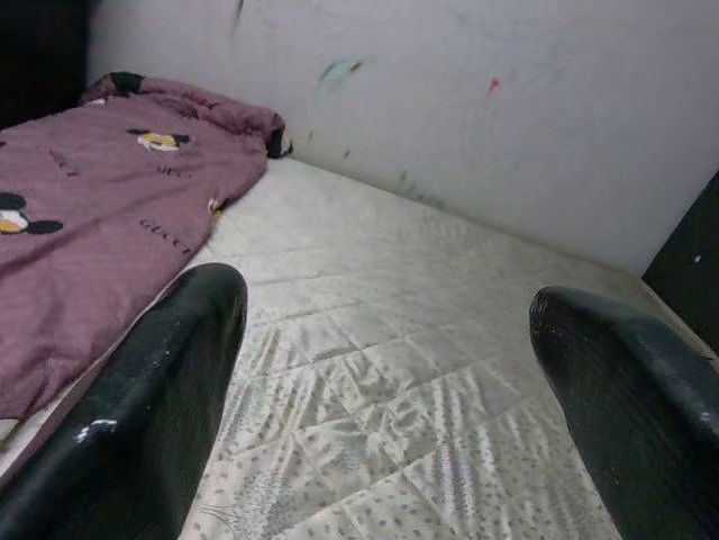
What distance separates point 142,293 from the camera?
642 mm

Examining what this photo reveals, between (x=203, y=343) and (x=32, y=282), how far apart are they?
628 millimetres

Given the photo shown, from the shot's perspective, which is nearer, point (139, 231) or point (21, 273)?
point (21, 273)

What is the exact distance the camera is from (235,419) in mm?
531

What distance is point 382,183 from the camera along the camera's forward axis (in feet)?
4.69

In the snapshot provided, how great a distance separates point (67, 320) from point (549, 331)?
586mm

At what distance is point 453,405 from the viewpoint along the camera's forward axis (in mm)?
672

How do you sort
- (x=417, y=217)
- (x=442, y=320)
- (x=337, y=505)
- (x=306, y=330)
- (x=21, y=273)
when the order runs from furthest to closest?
(x=417, y=217) → (x=442, y=320) → (x=306, y=330) → (x=21, y=273) → (x=337, y=505)

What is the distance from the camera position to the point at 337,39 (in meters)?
1.26

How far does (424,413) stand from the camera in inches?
25.12

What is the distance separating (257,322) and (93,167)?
499 mm

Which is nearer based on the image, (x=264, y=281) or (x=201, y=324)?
(x=201, y=324)

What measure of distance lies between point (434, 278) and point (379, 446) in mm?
503

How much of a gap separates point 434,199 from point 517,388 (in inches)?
31.41

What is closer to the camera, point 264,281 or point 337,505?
point 337,505

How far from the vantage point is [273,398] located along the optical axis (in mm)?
575

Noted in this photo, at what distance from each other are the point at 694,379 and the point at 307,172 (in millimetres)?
1313

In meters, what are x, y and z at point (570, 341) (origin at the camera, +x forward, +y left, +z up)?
(0.087, -0.040, -0.014)

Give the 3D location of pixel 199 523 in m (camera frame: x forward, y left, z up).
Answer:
(0.422, 0.151, -0.238)

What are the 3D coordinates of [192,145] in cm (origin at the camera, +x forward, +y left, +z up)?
(112.0, 41.6, 30.0)

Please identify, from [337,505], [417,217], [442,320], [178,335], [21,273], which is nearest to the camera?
[178,335]

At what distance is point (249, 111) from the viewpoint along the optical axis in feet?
4.14

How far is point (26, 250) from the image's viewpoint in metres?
0.62
